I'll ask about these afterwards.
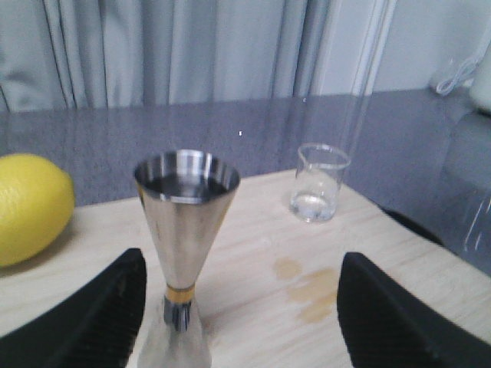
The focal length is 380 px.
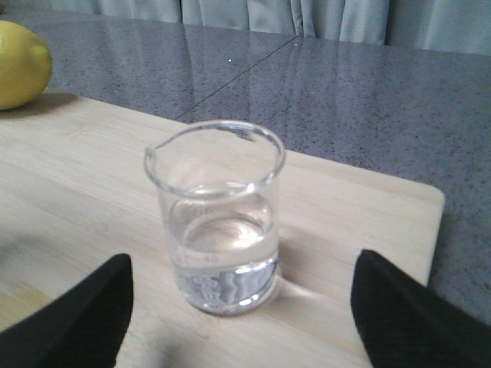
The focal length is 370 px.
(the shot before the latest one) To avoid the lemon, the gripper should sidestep right.
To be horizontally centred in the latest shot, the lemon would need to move right.
